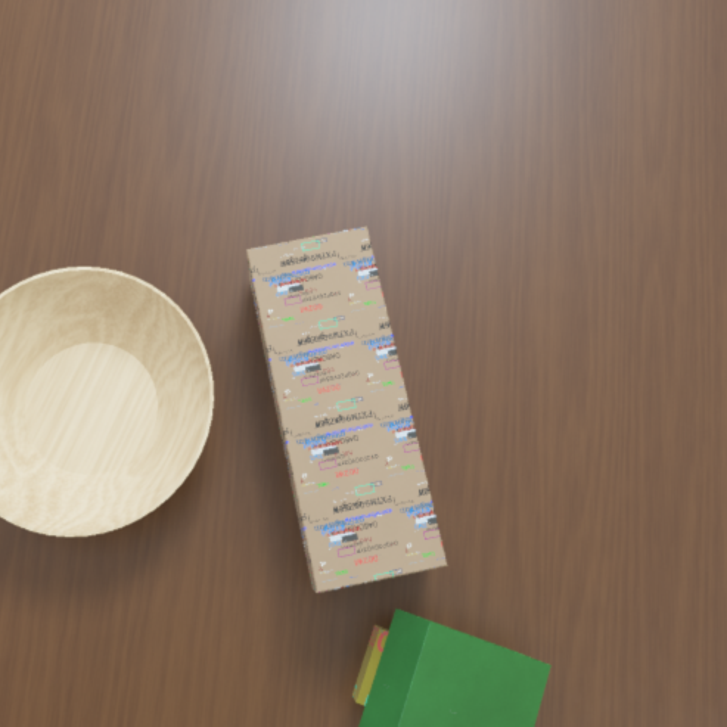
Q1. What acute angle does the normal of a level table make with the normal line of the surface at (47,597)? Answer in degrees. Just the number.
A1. 0

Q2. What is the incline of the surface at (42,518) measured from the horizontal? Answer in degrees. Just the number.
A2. 55

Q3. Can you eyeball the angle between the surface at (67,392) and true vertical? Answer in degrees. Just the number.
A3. 90

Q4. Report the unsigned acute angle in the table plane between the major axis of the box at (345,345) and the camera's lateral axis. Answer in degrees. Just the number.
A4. 77

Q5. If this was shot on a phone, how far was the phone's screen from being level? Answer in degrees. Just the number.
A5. 12

